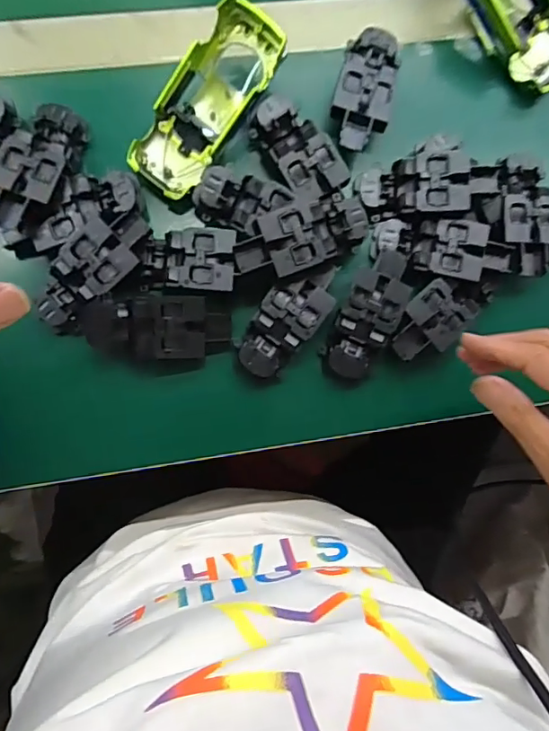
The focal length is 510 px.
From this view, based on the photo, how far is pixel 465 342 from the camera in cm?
33.4

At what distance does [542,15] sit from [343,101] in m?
0.182

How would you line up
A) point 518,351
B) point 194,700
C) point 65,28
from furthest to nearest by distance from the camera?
point 65,28 → point 518,351 → point 194,700

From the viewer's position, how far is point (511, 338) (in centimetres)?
32.0

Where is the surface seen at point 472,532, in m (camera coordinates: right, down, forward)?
(0.335, 0.286, 0.851)

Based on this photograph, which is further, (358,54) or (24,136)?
(358,54)

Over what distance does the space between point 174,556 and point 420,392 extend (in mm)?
224

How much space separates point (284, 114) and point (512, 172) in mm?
183

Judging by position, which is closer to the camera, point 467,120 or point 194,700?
point 194,700

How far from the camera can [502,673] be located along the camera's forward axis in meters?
0.223

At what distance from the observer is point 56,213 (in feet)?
1.209

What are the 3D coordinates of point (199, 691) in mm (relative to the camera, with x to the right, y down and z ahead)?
(-27, 119, 176)

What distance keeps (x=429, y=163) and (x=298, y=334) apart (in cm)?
15.8

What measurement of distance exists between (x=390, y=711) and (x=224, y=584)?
0.117 m

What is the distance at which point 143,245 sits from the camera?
375 mm

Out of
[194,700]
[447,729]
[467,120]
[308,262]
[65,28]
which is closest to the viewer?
[194,700]

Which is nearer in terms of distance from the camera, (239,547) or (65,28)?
(239,547)

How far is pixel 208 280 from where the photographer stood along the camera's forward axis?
0.372 meters

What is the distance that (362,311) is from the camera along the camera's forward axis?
383 mm

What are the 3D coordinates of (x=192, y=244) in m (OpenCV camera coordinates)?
(-0.058, -0.083, 0.373)

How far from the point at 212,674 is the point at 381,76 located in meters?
0.411

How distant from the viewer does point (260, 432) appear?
0.404 m

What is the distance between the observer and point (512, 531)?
79.3cm
